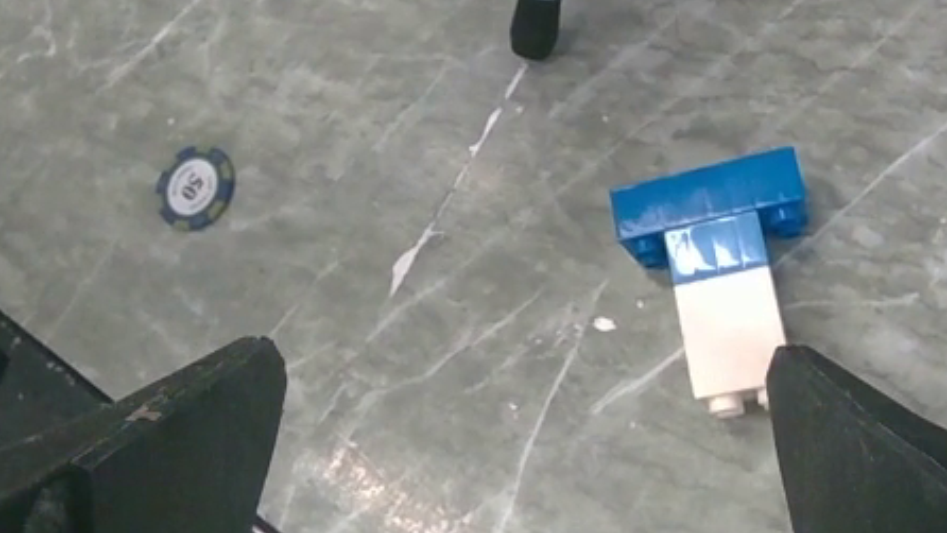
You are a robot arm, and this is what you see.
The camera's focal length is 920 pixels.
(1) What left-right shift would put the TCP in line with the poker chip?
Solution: Probably 15.6 centimetres to the left.
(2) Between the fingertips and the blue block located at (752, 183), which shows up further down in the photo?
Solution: In the photo, the fingertips appear further down.
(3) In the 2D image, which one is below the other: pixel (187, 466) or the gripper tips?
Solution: In the 2D image, pixel (187, 466) is below the gripper tips.
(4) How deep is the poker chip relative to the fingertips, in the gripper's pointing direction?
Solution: 20.5 centimetres more.
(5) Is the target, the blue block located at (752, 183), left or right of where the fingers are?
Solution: Going by the photo, right.
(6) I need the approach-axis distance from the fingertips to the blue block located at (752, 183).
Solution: About 13.2 centimetres along the axis.
